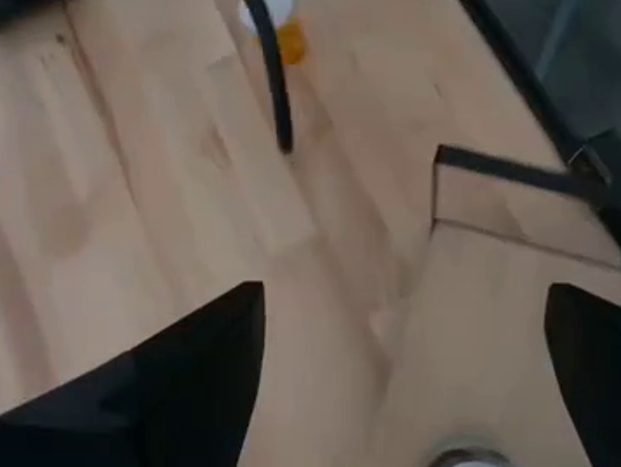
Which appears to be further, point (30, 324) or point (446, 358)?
point (30, 324)

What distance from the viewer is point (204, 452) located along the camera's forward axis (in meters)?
0.077

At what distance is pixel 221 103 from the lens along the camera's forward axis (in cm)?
51.0

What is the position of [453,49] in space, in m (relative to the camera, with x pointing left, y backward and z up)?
(-0.124, -0.475, 0.160)

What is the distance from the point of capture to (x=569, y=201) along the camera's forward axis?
1.395 feet

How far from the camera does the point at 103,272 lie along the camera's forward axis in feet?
1.624

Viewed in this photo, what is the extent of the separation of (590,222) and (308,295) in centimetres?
22.8

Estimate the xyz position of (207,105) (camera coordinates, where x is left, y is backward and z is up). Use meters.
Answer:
(0.091, -0.512, 0.115)

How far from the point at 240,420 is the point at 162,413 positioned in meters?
0.032

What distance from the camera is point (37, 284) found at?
50.6 cm

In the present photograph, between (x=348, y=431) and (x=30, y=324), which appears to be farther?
(x=30, y=324)

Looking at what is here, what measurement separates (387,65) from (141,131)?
0.227 m

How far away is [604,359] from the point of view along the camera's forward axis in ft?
0.272

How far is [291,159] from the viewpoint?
483mm

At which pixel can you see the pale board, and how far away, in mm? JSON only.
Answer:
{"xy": [500, 351], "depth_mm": 370}

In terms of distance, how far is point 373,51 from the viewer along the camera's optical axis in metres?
0.491

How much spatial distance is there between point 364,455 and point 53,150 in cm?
38.2

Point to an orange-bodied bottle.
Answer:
(284, 28)

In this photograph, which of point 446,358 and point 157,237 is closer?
point 446,358
